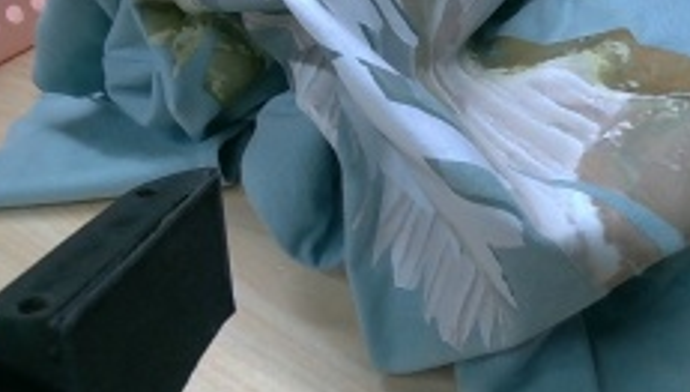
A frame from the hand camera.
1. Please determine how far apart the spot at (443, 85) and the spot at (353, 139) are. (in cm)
3.1
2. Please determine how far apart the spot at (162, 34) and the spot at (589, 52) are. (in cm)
15.8
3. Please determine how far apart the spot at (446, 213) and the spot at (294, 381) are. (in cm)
8.9
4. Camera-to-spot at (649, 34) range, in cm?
17.3
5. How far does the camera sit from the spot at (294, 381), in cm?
21.0
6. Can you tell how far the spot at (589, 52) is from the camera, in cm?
17.9
